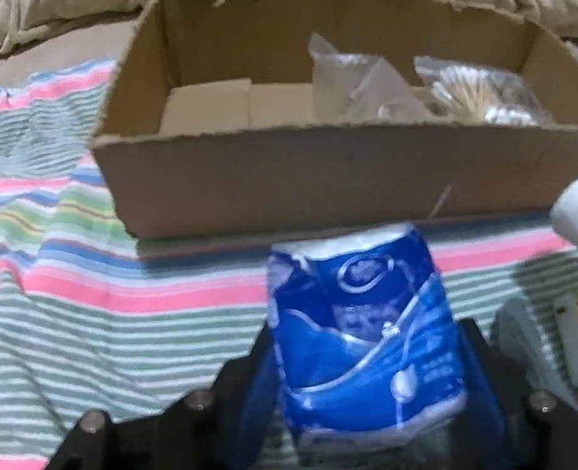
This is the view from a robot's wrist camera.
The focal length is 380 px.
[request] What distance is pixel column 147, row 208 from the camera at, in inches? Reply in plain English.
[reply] Pixel column 147, row 208 sits 5.8 inches from the camera.
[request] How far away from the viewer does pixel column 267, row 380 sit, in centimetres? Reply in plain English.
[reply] Measured from the camera, pixel column 267, row 380 is 9.8 centimetres away.
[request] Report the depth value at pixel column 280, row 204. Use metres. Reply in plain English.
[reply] Seen from the camera, pixel column 280, row 204 lies at a depth of 0.154 metres.
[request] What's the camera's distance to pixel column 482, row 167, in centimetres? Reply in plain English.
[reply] From the lens, pixel column 482, row 167 is about 14.1 centimetres away.
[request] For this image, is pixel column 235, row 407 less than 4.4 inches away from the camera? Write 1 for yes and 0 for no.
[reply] 1
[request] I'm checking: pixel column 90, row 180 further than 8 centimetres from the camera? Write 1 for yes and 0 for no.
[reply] 1
